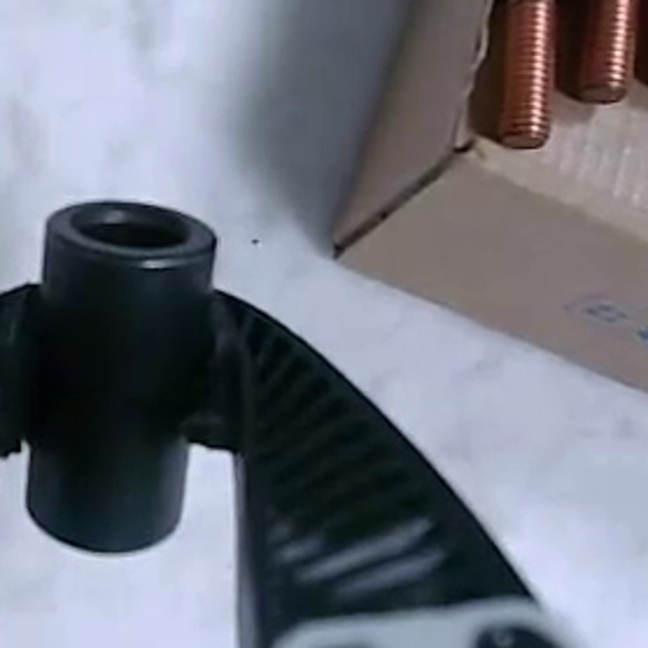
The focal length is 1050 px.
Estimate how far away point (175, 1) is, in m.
0.206
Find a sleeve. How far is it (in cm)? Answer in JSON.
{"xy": [117, 374], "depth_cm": 11.8}
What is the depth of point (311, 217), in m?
0.192
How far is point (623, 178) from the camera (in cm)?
20.3
